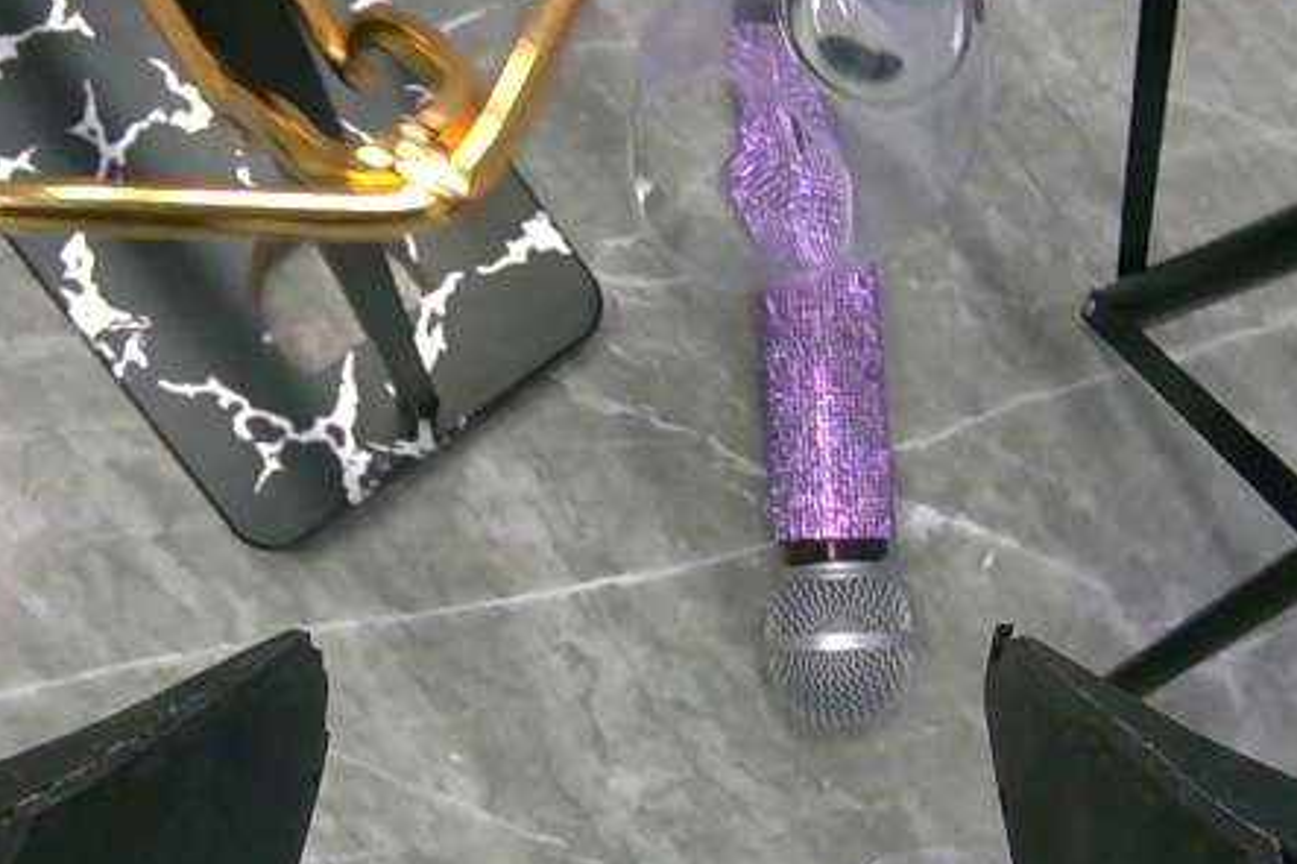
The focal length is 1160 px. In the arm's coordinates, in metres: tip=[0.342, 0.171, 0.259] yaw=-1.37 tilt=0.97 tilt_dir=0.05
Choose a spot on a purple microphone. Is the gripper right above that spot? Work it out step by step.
Purple microphone: pixel (838, 619)
Spot straight below the gripper: (531, 626)
Error right in the picture ≈ 0.092 m
Error up in the picture ≈ 0.003 m
Picture right, in the arm's axes = (cos(yaw), sin(yaw)) = (cos(-1.37), sin(-1.37)) = (0.199, -0.980)
Picture up, in the arm's axes = (-sin(yaw), cos(yaw)) = (0.980, 0.199)
Move = error right × picture right + error up × picture up = 0.092 × (0.199, -0.980) + 0.003 × (0.980, 0.199) = (0.021, -0.090) m
New position = tip + move = (0.342, 0.171) + (0.021, -0.090) = (0.363, 0.081) m
Distance to move = √(0.021² + (-0.090)²) = 0.092 m
Lined up (within 0.02 m)? 0.092 ≥ 0.02, so no
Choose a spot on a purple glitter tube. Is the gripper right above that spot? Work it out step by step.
Purple glitter tube: pixel (827, 393)
Spot straight below the gripper: (531, 626)
Error right in the picture ≈ 0.093 m
Error up in the picture ≈ 0.075 m
Picture right, in the arm's axes = (cos(yaw), sin(yaw)) = (cos(-1.37), sin(-1.37)) = (0.199, -0.980)
Picture up, in the arm's axes = (-sin(yaw), cos(yaw)) = (0.980, 0.199)
Move = error right × picture right + error up × picture up = 0.093 × (0.199, -0.980) + 0.075 × (0.980, 0.199) = (0.092, -0.076) m
New position = tip + move = (0.342, 0.171) + (0.092, -0.076) = (0.434, 0.095) m
Distance to move = √(0.092² + (-0.076)²) = 0.119 m
Lined up (within 0.02 m)? 0.119 ≥ 0.02, so no
